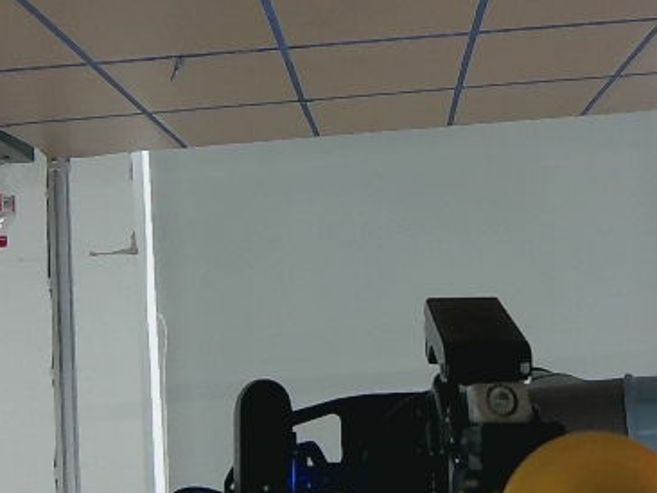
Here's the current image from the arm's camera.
For this image, determine the depth of the surface at (490, 363). Answer in centimetres. Round it. Number only.
Answer: 26
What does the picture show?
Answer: Black mechanical equipment and a rounded yellow-orange object sit at the bottom, in front of a large pale grey surface beneath a tan tiled ceiling.
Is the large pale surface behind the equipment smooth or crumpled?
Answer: It looks smooth and flat.
Is the bright white wall seen at (386, 207) nearer to the point the photo was taken from than the surface at (76, 115)?
Answer: No
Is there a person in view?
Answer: No, nobody is visible.
